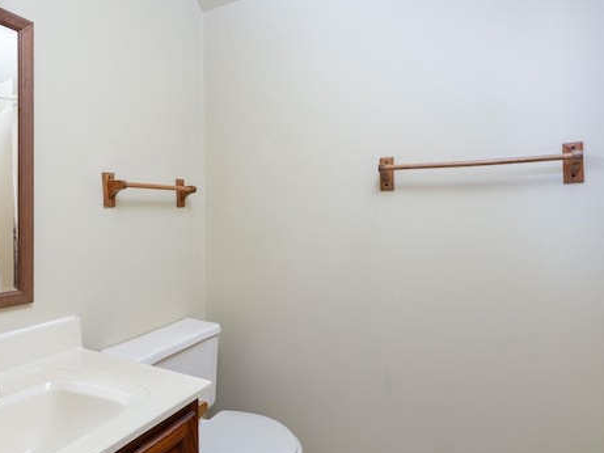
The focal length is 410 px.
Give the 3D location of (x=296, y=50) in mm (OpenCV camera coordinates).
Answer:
(-29, -744, 1743)

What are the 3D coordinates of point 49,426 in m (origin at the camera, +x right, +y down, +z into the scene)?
(-0.62, 0.49, 0.94)

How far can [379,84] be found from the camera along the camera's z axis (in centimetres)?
163

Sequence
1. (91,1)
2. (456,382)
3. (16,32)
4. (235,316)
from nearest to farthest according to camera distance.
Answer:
1. (16,32)
2. (91,1)
3. (456,382)
4. (235,316)

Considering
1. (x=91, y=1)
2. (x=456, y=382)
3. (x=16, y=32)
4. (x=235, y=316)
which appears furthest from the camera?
(x=235, y=316)

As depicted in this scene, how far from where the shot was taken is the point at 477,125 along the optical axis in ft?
4.96

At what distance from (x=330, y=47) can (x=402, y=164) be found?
0.57 meters

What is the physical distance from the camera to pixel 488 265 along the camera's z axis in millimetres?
1511

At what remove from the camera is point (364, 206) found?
1660mm

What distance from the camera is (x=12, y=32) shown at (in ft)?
3.51

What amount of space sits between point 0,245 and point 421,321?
1420 millimetres

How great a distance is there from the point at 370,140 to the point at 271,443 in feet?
3.84

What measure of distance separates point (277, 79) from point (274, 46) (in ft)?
0.47

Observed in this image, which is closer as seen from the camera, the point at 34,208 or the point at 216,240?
the point at 34,208

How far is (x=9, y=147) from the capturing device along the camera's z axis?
1069 millimetres

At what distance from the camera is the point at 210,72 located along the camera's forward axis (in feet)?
6.26

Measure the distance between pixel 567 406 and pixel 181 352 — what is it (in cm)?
131

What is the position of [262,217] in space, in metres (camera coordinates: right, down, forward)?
(-0.18, -0.04, 1.83)

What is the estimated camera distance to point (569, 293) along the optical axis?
4.69 ft

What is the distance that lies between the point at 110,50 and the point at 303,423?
1682 millimetres

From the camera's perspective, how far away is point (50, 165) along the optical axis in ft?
3.89
